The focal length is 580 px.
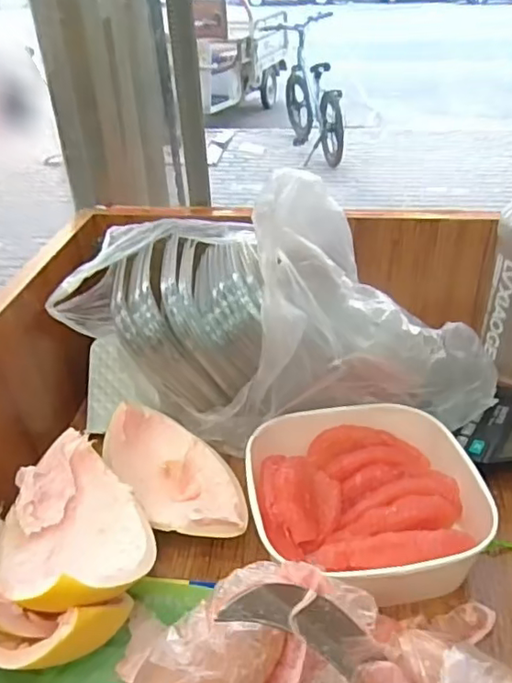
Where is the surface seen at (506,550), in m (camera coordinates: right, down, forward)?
(0.189, 0.157, 0.420)

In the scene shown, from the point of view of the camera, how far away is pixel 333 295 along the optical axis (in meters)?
0.396

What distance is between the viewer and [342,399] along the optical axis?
49.4cm

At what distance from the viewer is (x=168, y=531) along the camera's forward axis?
1.367ft

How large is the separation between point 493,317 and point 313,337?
8.60 inches

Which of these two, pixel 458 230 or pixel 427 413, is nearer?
pixel 427 413

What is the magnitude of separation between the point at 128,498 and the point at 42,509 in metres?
0.058

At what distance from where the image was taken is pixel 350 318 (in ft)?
1.317

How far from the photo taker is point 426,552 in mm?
356

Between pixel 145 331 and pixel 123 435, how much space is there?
0.089 m

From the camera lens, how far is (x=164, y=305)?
0.470m

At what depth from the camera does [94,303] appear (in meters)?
0.538

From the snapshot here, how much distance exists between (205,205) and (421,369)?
305mm

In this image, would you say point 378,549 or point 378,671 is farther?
point 378,549

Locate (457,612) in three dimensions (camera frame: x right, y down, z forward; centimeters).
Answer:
(13.6, 18.3, 37.4)

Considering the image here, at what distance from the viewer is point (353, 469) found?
1.461 ft

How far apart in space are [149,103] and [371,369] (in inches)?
20.47

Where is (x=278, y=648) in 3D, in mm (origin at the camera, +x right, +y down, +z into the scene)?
(9, 121, 218)

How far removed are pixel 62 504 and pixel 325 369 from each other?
0.684ft

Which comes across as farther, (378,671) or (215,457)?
(215,457)

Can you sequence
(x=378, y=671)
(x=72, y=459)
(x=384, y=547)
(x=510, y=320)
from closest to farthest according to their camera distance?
(x=378, y=671) < (x=384, y=547) < (x=72, y=459) < (x=510, y=320)

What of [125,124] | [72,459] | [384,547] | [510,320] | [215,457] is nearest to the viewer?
[384,547]

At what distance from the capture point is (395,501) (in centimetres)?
40.5
